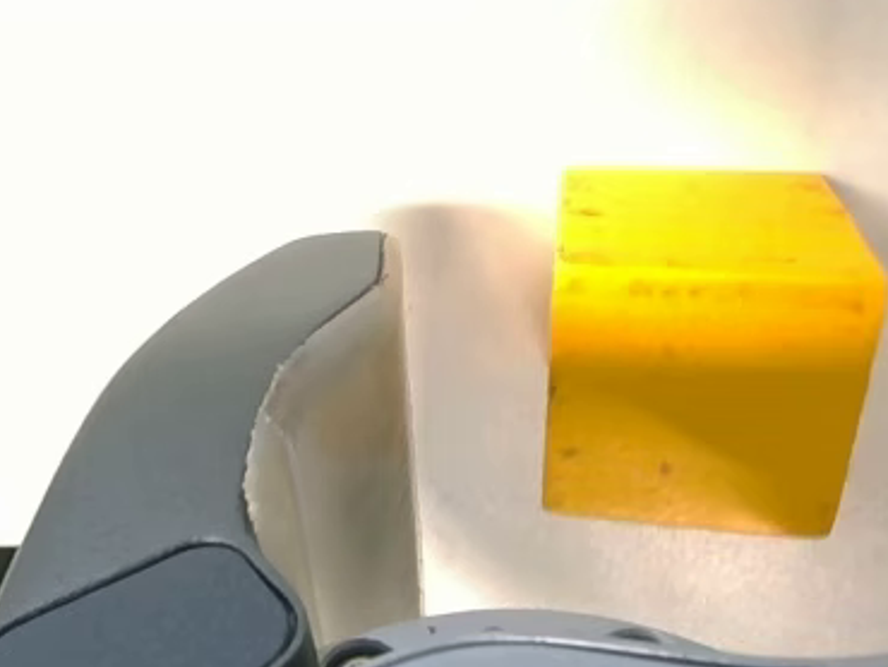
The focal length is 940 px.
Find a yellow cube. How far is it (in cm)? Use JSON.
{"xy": [711, 349], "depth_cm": 12.0}
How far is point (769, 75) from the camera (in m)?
0.140
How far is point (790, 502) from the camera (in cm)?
12.9
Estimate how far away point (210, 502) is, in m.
0.078
